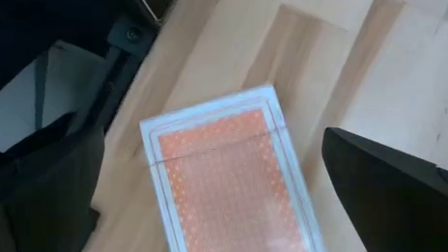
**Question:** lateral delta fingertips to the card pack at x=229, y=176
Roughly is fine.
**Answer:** 0.01 metres to the right, more or less.

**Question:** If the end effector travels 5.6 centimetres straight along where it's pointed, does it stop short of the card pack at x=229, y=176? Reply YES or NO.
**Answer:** NO.

